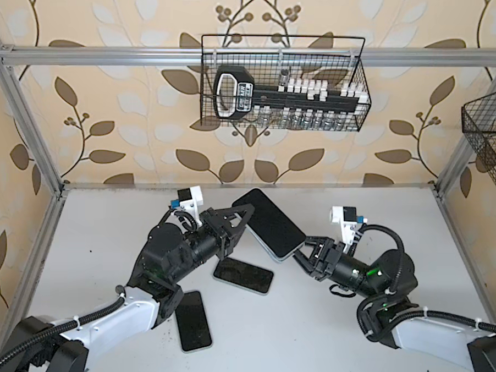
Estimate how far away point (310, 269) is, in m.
0.718
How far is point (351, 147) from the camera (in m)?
1.154
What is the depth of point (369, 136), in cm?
112.5
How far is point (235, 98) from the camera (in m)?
0.859
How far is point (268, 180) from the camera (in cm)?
124.6
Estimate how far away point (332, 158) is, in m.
1.189
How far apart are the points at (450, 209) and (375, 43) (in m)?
0.586
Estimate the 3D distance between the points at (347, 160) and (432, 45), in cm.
36.2
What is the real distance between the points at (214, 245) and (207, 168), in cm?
54.8
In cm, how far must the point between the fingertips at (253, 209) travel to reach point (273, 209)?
3.7
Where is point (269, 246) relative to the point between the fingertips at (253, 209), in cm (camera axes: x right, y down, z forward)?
2.6, 6.9, -4.3
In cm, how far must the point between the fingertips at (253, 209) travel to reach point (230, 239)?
8.7
